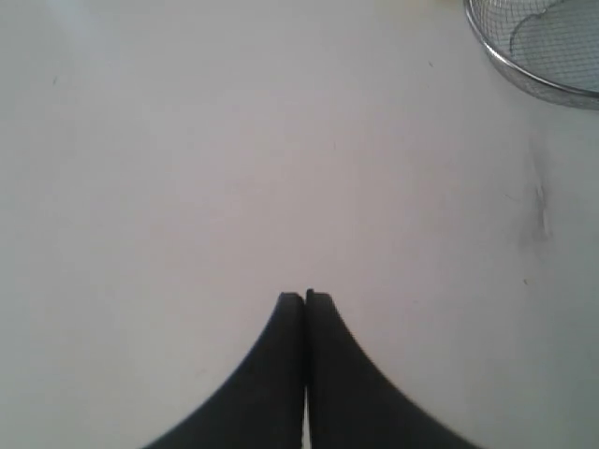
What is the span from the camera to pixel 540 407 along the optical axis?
28.7 centimetres

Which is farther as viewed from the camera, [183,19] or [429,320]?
[183,19]

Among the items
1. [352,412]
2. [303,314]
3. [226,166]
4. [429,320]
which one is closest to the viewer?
[352,412]

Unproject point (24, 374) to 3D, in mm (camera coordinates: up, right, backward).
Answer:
(-122, -195, -333)

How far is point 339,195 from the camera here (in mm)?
371

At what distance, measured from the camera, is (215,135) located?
41.3 centimetres

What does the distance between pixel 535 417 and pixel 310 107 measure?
28.8 cm

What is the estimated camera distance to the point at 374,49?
43.7 centimetres

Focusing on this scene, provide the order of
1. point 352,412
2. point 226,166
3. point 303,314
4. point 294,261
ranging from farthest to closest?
point 226,166 → point 294,261 → point 303,314 → point 352,412

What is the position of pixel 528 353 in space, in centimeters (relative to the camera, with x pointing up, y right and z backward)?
(-9.7, 15.0, -30.3)

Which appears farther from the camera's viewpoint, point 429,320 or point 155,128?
point 155,128

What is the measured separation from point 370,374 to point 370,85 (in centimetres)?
37.0

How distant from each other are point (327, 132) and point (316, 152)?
22mm

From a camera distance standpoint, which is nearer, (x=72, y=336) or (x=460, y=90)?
(x=72, y=336)

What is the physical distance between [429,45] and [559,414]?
0.32 metres

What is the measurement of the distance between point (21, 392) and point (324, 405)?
339 millimetres

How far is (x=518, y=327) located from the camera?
0.31m

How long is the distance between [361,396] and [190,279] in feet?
0.97

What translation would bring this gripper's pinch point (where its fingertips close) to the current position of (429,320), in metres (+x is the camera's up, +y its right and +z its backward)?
(-0.049, 0.089, -0.200)

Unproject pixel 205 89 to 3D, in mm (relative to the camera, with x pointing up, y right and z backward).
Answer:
(109, -88, -439)

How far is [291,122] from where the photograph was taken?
0.41 meters

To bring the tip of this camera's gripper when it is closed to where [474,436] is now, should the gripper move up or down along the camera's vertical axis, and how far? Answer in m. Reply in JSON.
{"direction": "down", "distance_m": 0.110}

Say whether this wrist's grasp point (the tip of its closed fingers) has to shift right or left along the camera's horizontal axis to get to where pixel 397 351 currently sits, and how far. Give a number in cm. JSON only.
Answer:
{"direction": "right", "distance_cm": 6.5}

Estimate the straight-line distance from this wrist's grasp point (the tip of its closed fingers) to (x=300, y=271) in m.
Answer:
0.23

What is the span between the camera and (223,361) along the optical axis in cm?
32.3

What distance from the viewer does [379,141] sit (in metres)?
0.39

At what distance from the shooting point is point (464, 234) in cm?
34.5
